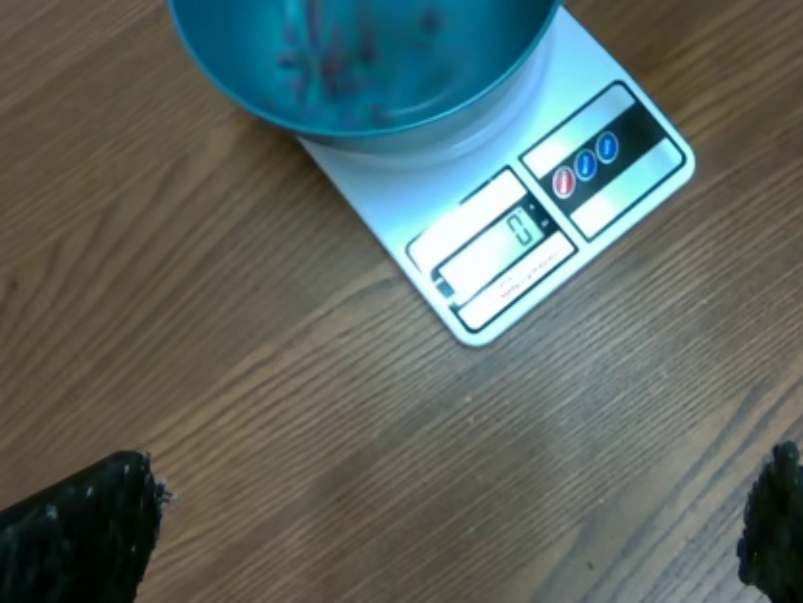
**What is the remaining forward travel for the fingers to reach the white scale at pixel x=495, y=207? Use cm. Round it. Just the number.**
22

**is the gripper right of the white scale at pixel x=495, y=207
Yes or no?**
no

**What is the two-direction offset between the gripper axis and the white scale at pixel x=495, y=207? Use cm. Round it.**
right 2; down 4

